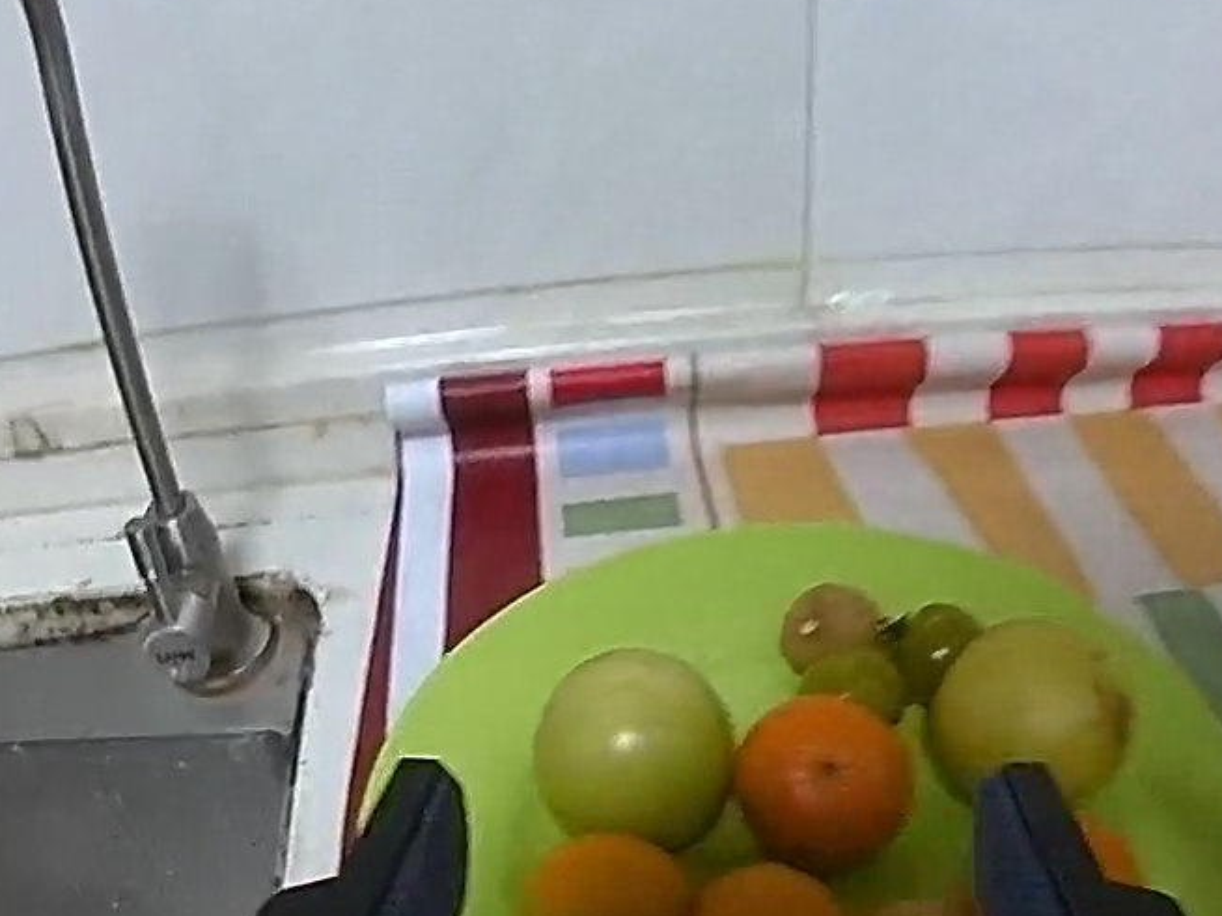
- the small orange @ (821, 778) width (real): 0.041 m
